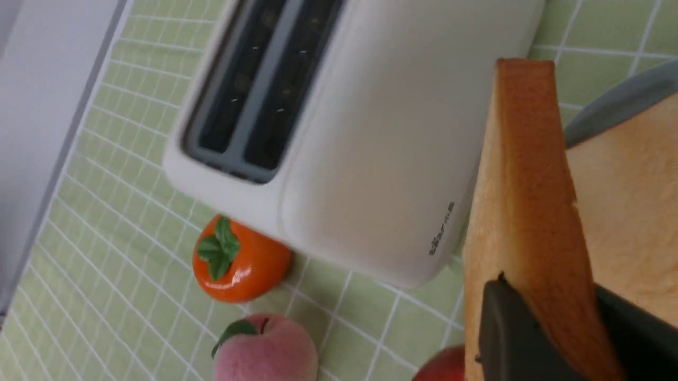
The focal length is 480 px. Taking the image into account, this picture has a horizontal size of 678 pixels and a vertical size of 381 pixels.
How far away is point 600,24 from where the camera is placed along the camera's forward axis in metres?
0.317

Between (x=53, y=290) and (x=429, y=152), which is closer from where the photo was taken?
(x=429, y=152)

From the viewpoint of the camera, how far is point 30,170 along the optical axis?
97.2 cm

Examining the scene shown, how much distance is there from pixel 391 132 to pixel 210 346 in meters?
0.329

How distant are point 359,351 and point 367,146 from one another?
0.192m

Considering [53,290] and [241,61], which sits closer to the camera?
[241,61]

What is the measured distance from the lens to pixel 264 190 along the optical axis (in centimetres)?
22.2

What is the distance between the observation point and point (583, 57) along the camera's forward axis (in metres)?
0.317

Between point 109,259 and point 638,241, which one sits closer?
point 638,241

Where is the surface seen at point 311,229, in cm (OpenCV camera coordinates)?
(-1.7, 1.4, 21.9)

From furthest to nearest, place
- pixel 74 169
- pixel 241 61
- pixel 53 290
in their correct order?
pixel 74 169 > pixel 53 290 > pixel 241 61

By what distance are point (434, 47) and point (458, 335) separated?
184 millimetres

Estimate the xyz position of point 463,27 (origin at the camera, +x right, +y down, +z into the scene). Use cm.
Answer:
(6.2, -9.3, 26.2)

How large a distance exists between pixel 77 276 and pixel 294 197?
611mm

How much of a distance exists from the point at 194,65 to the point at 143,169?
0.155 m

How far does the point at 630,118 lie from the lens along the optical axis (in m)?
0.268

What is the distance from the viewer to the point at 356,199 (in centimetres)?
23.3

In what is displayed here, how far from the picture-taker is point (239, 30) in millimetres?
285

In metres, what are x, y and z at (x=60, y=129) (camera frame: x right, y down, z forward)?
(-0.558, -0.134, 0.931)

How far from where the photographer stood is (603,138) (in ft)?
0.871

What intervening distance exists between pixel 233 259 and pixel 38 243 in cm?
60.2

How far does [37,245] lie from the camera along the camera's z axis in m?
0.814

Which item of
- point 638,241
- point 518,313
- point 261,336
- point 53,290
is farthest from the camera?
point 53,290
